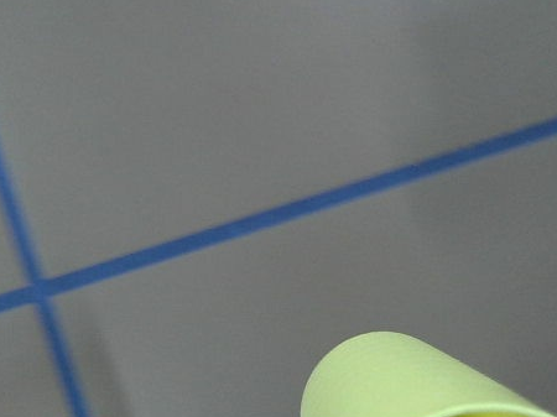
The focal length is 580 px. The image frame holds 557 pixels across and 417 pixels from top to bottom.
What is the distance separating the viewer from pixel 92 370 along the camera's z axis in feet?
1.19

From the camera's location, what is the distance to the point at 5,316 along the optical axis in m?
0.37

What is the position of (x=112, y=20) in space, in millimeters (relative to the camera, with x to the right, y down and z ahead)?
(-113, -127, 386)

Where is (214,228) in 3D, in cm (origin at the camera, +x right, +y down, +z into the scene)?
(-4.1, 1.3, 36.7)

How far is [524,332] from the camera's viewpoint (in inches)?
14.00

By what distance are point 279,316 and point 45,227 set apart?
0.16 meters

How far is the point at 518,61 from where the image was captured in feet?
1.23

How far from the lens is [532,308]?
1.171 feet

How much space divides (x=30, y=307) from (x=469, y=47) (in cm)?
33.0

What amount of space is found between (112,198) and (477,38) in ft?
0.85

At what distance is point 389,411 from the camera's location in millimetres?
159

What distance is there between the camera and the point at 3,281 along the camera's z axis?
36.9cm

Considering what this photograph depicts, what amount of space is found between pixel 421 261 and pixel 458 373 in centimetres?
18.5

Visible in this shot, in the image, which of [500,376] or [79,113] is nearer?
[500,376]

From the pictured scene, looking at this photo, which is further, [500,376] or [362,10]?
[362,10]

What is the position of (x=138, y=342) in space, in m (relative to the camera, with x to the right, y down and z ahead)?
(-0.088, 0.084, 0.363)

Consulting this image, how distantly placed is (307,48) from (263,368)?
0.21 meters

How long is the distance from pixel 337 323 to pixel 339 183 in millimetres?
88

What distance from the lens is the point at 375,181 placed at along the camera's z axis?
368 mm

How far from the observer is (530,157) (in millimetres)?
367
